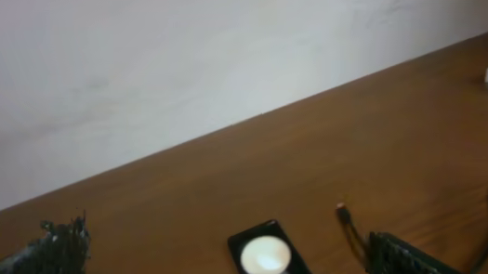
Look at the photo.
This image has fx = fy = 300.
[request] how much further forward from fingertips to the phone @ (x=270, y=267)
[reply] about 16.3cm
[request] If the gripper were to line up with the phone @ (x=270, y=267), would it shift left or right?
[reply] right
